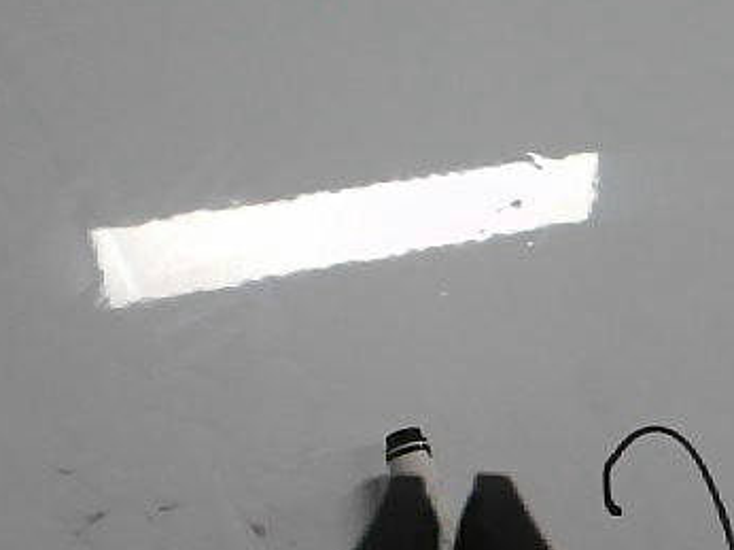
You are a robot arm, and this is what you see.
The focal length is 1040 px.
Distance of the surface at (344, 478) from the lens?
about 35.8 cm
Distance of the surface at (482, 52) from the lens?
about 45.0 cm
Distance of the surface at (571, 338) from the lens?
about 40.0 cm
